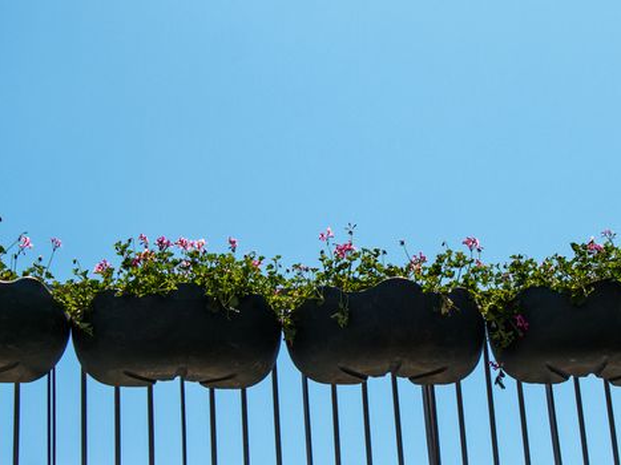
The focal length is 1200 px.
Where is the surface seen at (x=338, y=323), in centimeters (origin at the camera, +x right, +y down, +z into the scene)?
(7, 24, 319)

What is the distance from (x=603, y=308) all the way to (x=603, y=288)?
0.06m

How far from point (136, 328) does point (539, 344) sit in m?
1.07

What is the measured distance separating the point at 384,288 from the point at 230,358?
0.45 m

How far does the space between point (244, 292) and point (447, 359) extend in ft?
1.89

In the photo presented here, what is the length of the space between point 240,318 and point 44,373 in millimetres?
527

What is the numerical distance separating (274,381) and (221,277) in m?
0.46

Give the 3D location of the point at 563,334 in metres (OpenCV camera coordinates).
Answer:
(0.68, 0.28, 3.21)

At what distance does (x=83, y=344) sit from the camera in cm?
317

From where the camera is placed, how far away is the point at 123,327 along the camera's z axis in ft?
10.2

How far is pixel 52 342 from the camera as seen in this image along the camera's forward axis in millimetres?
3116

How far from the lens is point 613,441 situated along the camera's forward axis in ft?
11.2

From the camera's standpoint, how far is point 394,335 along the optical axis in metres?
3.17

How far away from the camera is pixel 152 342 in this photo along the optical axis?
3.09m

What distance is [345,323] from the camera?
125 inches

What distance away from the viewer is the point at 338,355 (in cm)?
321

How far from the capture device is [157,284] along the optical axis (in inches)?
123

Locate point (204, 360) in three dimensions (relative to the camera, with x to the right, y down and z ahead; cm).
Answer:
(-27, 33, 312)
